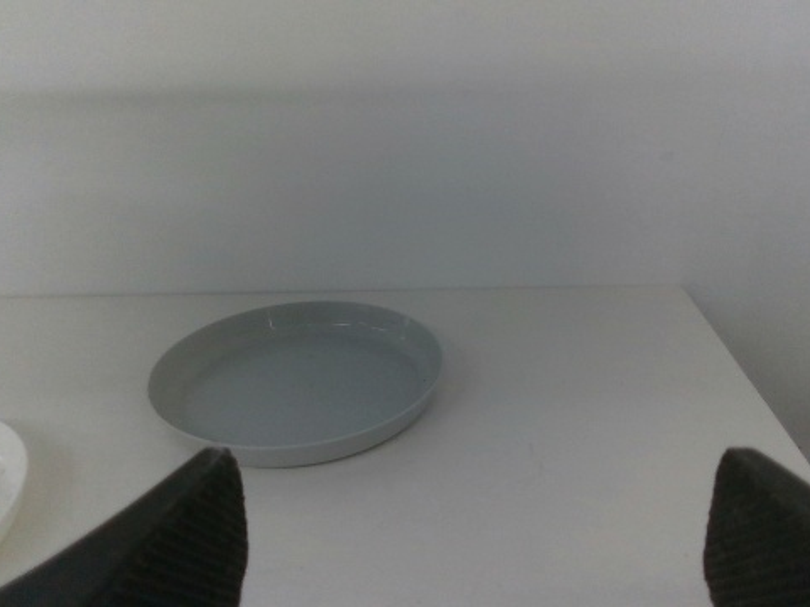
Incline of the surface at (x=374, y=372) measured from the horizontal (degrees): 1
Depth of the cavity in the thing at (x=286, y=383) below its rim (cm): 1.6
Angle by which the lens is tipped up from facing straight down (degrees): 66
